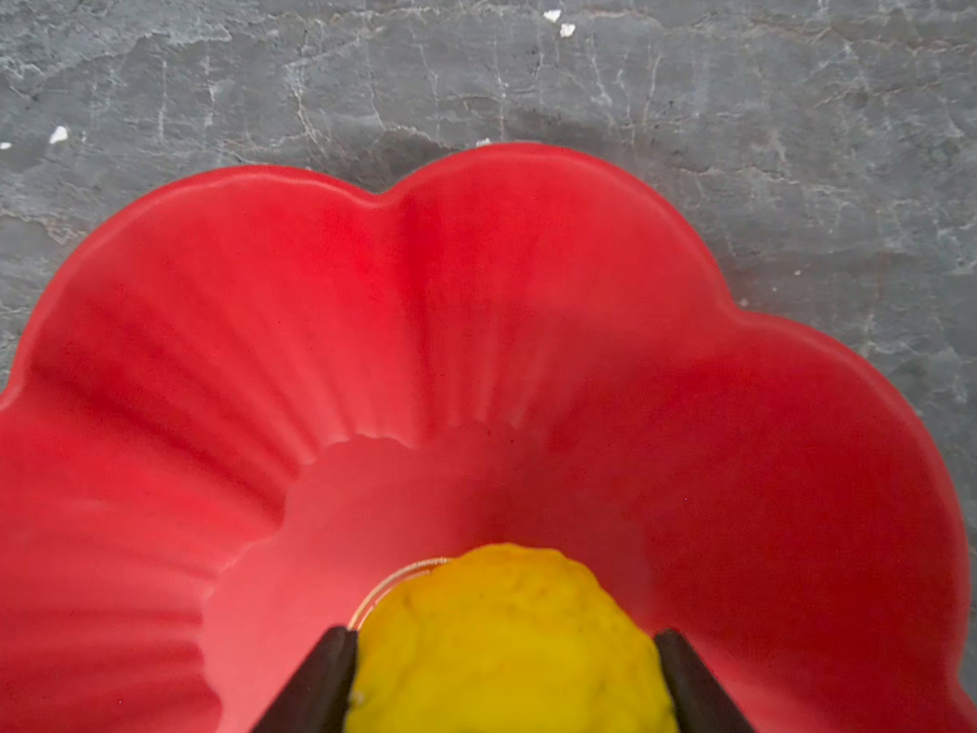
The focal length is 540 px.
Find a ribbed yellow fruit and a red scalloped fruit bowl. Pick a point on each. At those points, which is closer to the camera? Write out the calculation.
Ribbed yellow fruit: at (513, 707), depth ≈ 7.1 cm
Red scalloped fruit bowl: at (327, 383), depth ≈ 14.8 cm
Comparison: 7.1 < 14.8
Closer to the camera: ribbed yellow fruit
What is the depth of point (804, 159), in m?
0.190
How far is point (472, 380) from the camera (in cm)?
15.4
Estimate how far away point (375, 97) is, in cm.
18.2
